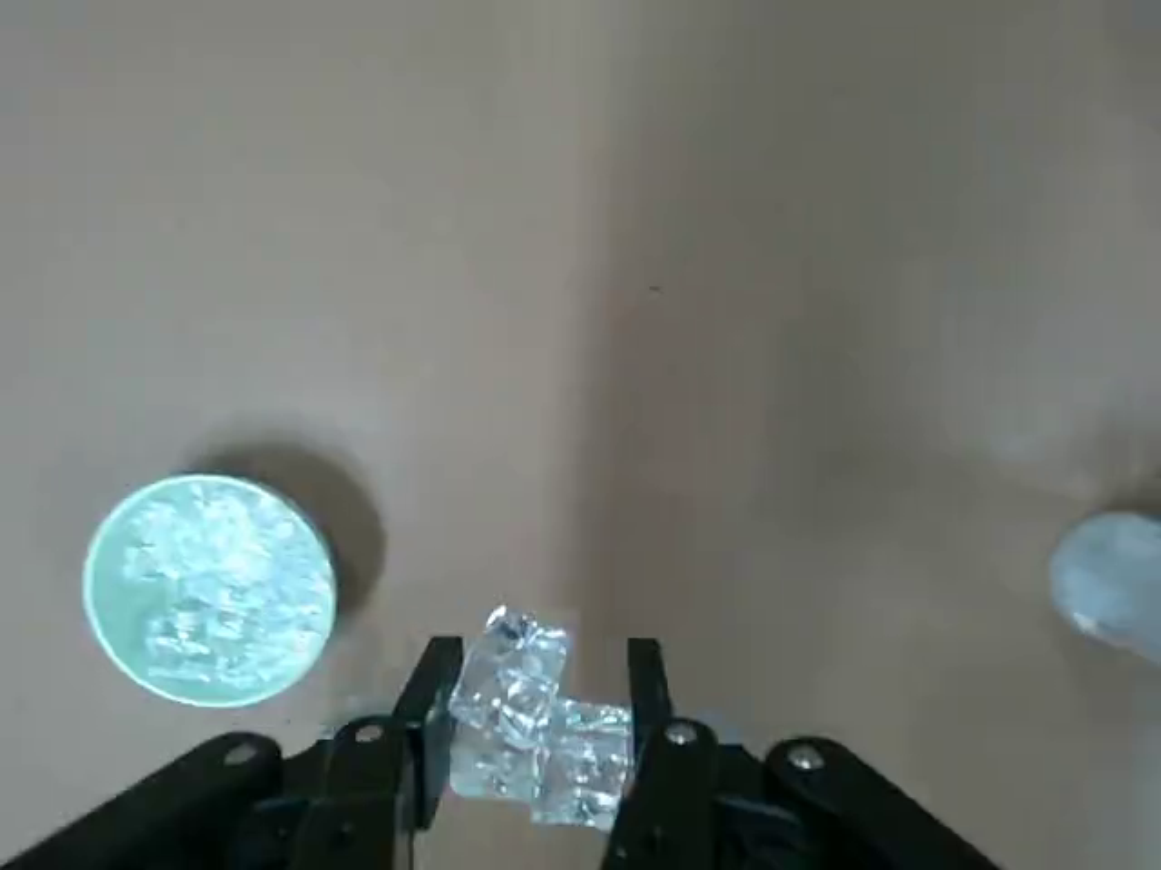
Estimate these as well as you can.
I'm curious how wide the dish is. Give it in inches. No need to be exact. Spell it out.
five inches

